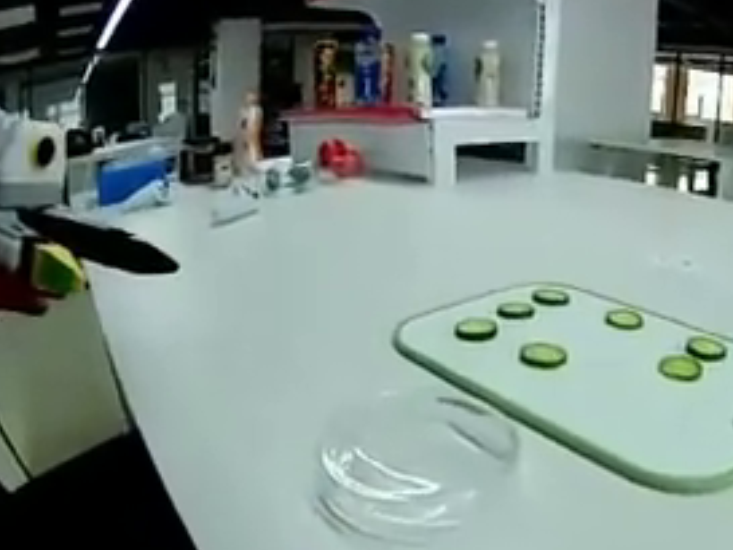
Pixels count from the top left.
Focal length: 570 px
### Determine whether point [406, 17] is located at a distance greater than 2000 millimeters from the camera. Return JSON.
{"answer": false}

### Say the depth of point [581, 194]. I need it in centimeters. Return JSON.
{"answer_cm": 107.4}

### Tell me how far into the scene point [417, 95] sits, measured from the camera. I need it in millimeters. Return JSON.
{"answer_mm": 1249}

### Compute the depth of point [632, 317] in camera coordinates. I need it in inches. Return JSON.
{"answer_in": 17.1}

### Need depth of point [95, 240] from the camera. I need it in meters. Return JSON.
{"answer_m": 0.415}

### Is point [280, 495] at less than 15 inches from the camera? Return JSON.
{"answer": true}

